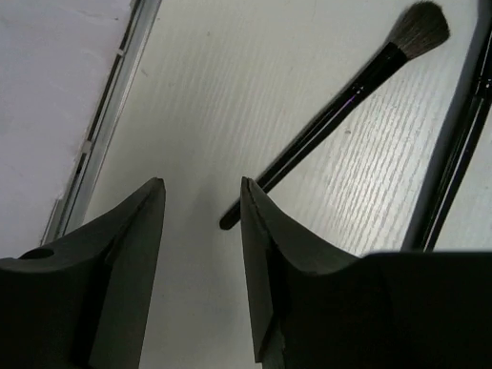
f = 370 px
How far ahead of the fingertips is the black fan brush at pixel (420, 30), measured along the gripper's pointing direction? 96 mm
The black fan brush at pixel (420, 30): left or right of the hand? Right
